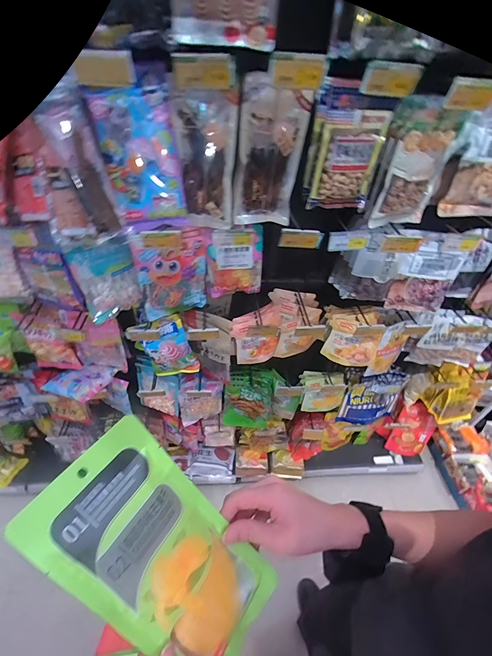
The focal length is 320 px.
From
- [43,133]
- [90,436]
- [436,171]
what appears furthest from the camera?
[90,436]

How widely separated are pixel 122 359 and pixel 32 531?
84.3 cm

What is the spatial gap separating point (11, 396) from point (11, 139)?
0.82 m

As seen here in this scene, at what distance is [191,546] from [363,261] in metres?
0.78

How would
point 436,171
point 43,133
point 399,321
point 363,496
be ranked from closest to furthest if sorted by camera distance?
point 43,133 < point 436,171 < point 399,321 < point 363,496

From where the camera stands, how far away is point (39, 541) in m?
0.24

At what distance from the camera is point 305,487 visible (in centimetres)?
150.8

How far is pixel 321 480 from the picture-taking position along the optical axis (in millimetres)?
1505

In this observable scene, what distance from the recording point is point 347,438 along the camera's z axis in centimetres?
149.6

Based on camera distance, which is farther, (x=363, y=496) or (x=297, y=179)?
(x=363, y=496)

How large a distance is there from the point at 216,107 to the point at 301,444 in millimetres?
1322

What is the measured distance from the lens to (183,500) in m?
0.32

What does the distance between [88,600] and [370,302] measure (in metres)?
0.90

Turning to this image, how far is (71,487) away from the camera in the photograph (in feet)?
0.88

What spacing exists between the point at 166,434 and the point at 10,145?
1105 mm

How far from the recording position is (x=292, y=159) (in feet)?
2.28

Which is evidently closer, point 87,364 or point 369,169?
point 369,169

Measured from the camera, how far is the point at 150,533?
284 mm

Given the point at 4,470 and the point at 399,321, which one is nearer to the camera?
the point at 399,321

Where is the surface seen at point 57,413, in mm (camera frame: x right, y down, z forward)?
(-703, 317, 1178)

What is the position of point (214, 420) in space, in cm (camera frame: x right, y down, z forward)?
(-13.0, 38.0, 130.3)

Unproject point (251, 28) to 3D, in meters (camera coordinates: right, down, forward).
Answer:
(0.009, -0.472, 0.497)

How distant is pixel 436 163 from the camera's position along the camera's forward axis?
675 millimetres
